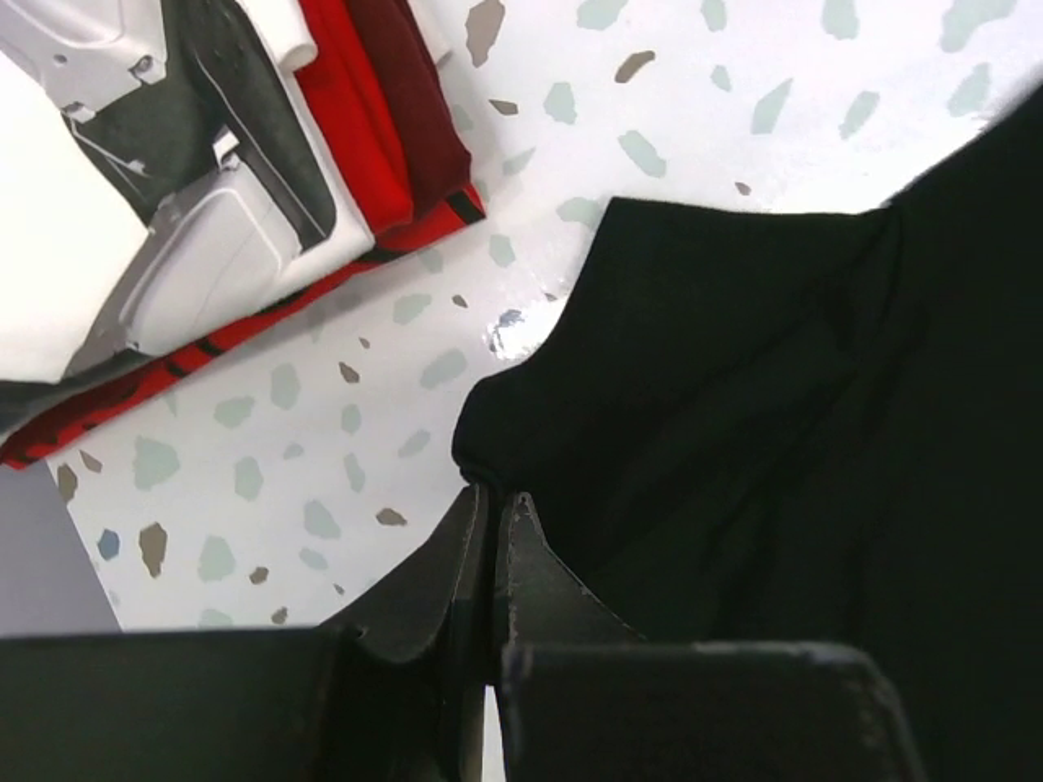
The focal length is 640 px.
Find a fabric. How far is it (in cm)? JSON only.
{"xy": [393, 41], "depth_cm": 18.9}
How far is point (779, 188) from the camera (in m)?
0.20
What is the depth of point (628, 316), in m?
0.22
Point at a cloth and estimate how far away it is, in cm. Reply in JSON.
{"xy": [338, 82], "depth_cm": 17.8}
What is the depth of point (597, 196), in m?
0.22
